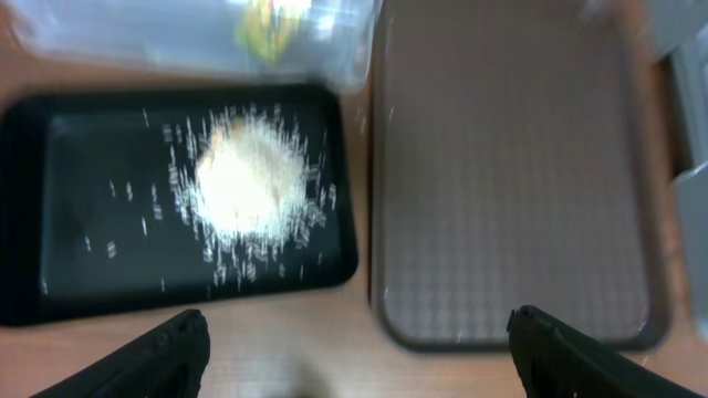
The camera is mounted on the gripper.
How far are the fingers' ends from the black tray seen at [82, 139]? About 0.341 m.
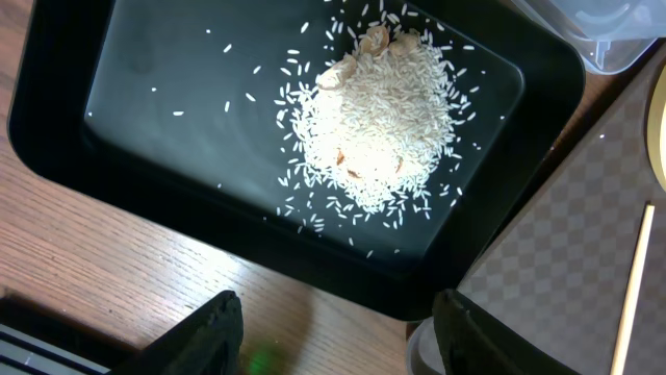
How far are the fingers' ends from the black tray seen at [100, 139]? About 0.205 m.
